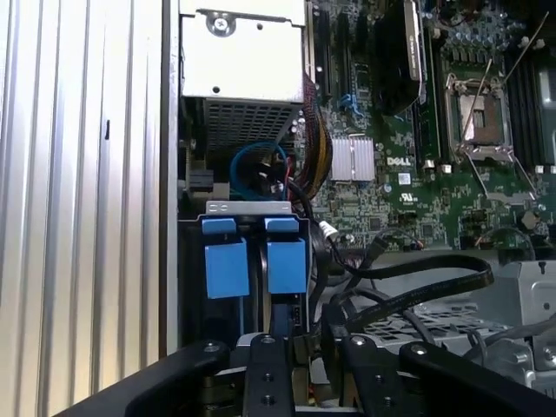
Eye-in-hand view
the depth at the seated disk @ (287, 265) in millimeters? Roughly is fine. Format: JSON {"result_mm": 176}
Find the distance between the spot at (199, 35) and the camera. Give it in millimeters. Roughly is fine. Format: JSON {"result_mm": 170}
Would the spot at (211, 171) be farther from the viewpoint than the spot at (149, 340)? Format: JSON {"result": false}
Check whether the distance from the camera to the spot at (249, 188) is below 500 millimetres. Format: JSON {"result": true}
